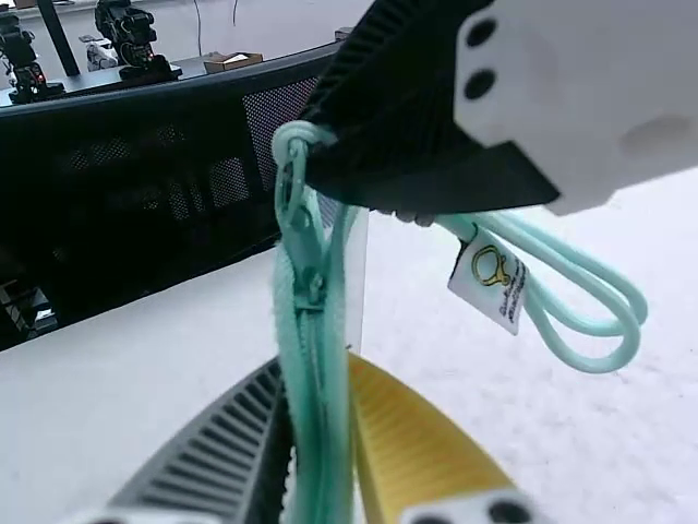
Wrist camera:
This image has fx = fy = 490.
Operator: The surface at x=163, y=331 is how far from the camera?
Robot: 45 cm
Operator: As seen in the photo, which lies farther from the camera: the surface at x=572, y=22 or the surface at x=317, y=271?
Robot: the surface at x=317, y=271
Operator: Depth estimate for the surface at x=402, y=350, please.
Robot: 39 cm
Operator: Say the depth of the surface at x=491, y=439.
Robot: 31 cm
